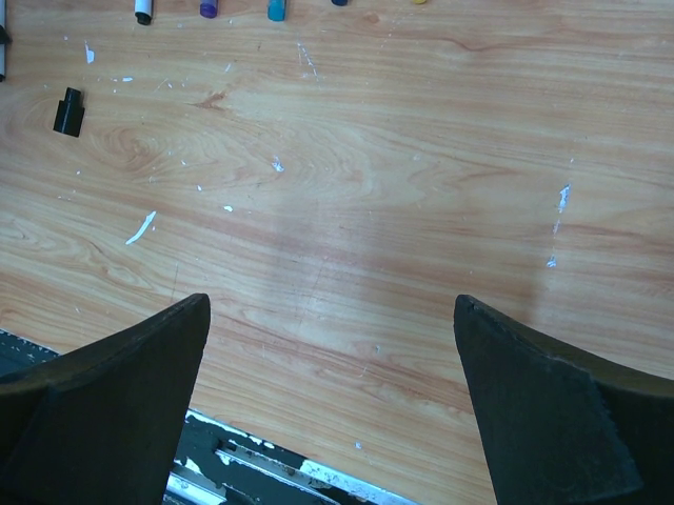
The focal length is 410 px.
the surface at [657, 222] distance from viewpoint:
7.5 in
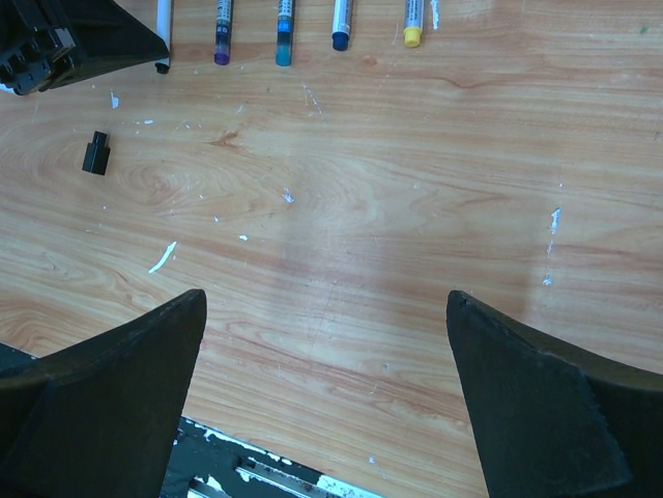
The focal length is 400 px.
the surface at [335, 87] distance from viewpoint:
10.2 in
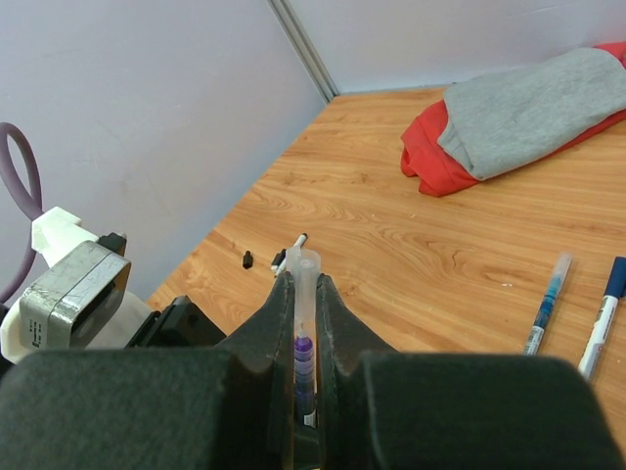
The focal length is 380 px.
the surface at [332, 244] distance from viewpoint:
22.2 in
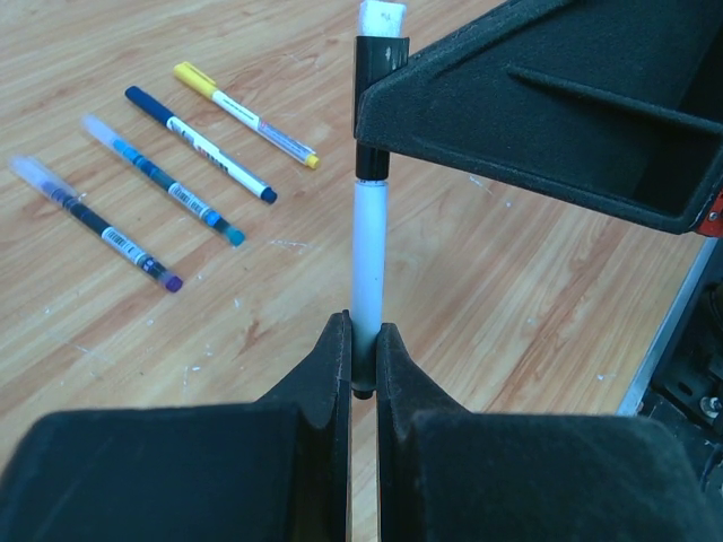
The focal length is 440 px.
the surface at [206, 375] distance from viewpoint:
9.9 in
